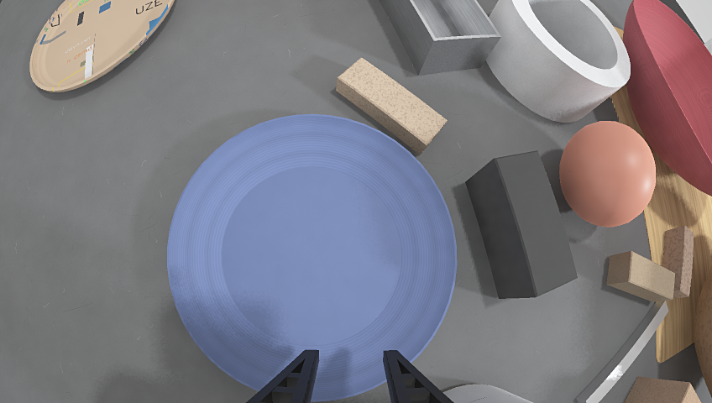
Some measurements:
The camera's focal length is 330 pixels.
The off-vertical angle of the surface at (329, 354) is 69 degrees.
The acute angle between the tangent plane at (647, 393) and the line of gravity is 0 degrees.
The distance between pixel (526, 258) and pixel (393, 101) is 10 cm.
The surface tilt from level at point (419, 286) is 23 degrees.
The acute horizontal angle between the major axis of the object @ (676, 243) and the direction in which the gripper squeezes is 66 degrees.
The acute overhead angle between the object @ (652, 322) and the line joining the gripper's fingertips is 29 degrees.
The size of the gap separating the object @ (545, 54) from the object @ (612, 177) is 2 cm.
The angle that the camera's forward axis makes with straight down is 17 degrees.
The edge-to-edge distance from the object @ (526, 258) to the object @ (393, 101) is 3 cm.
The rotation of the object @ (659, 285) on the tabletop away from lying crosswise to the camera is 19 degrees.
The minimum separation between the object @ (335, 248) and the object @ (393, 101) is 1 cm.
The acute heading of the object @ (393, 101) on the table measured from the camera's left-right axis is 40 degrees.
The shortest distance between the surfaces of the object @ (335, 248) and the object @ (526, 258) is 2 cm.
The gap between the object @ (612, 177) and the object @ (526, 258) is 2 cm.
